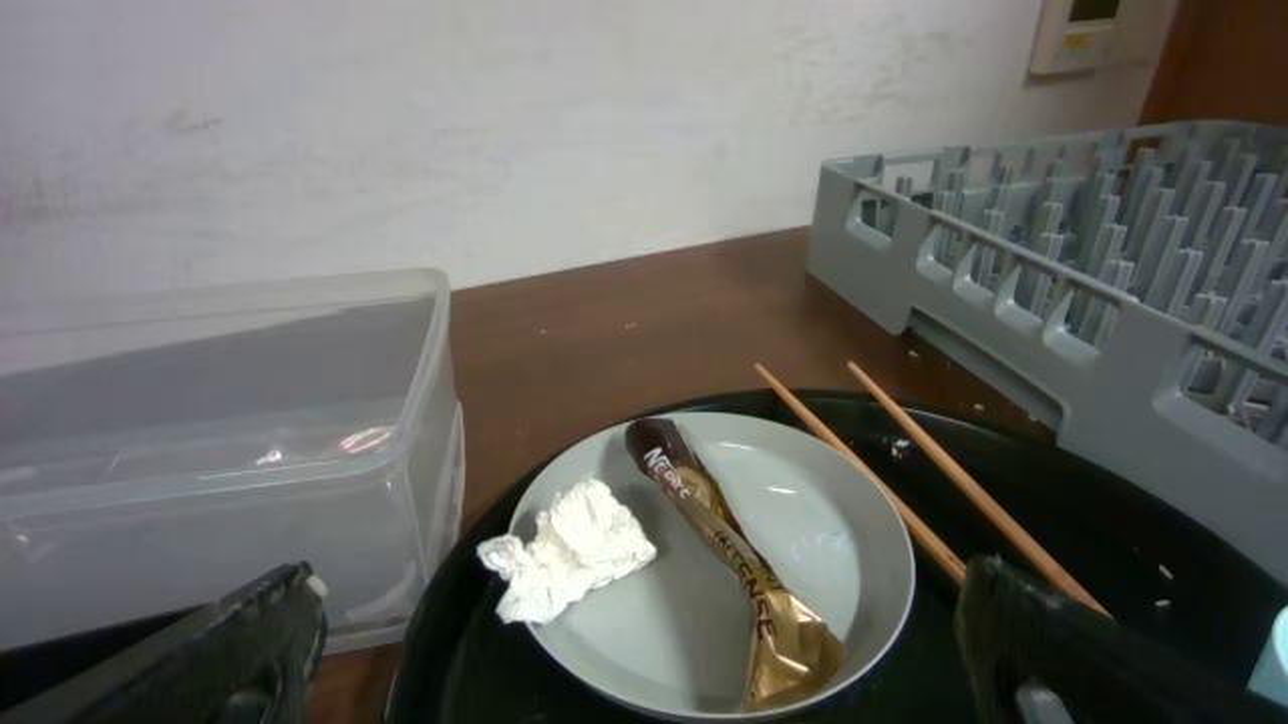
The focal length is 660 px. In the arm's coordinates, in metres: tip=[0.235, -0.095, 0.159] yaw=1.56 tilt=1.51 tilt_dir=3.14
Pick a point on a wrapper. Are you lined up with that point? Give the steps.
Wrapper: pixel (797, 650)
Going straight down, the gripper lands: below the image
Error right in the image ~ 0.054 m
Error up in the image ~ 0.095 m
Image right, in the arm's axes = (cos(yaw), sin(yaw)) = (cos(1.56), sin(1.56)) = (0.011, 1.000)
Image up, in the arm's axes = (-sin(yaw), cos(yaw)) = (-1.000, 0.011)
Move = error right * image right + error up * image up = 0.054 * (0.011, 1.000) + 0.095 * (-1.000, 0.011) = (-0.094, 0.055) m
Goal = tip + move = (0.235, -0.095) + (-0.094, 0.055) = (0.141, -0.040) m
Length of the move = sqrt((-0.094)**2 + 0.055**2) = 0.109 m
Lined up (within 0.02 m)? 0.109 >= 0.02, so no
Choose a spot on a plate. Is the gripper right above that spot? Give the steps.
Plate: pixel (651, 640)
Going straight down, the gripper lands: below the image
Error right in the image ~ -0.002 m
Error up in the image ~ 0.121 m
Image right, in the arm's axes = (cos(yaw), sin(yaw)) = (cos(1.56), sin(1.56)) = (0.011, 1.000)
Image up, in the arm's axes = (-sin(yaw), cos(yaw)) = (-1.000, 0.011)
Move = error right * image right + error up * image up = -0.002 * (0.011, 1.000) + 0.121 * (-1.000, 0.011) = (-0.121, -0.001) m
Goal = tip + move = (0.235, -0.095) + (-0.121, -0.001) = (0.114, -0.096) m
Length of the move = sqrt((-0.121)**2 + (-0.001)**2) = 0.121 m
Lined up (within 0.02 m)? 0.121 >= 0.02, so no
